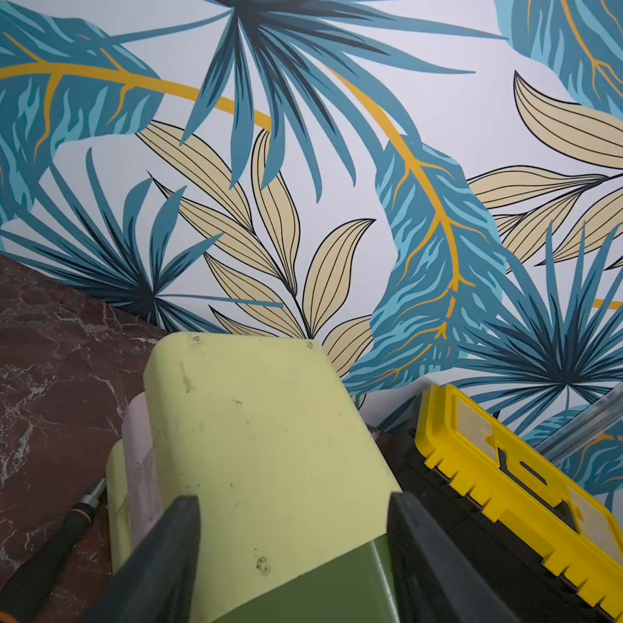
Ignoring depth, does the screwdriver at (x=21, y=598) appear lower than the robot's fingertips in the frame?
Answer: yes
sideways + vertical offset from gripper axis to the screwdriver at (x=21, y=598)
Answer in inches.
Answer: left by 8.8 inches, down by 9.4 inches
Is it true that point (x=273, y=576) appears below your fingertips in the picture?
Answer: yes
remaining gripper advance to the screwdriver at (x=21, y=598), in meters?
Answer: 0.093 meters
